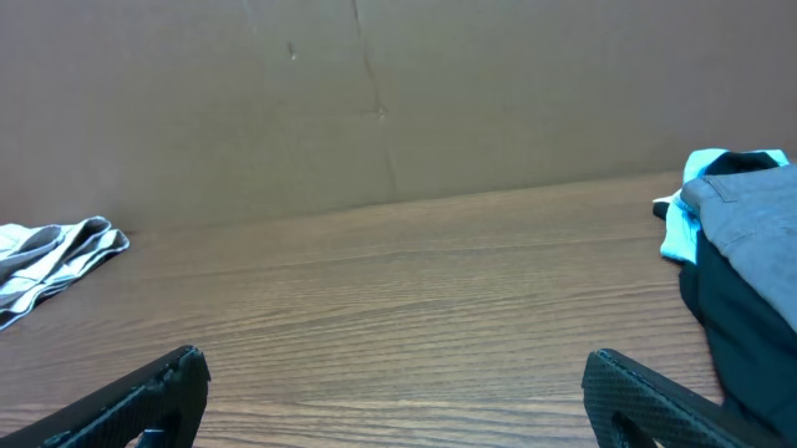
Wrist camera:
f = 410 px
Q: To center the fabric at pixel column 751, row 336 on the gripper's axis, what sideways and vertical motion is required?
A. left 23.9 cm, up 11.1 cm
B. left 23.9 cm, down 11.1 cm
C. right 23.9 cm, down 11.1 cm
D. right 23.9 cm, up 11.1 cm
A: C.
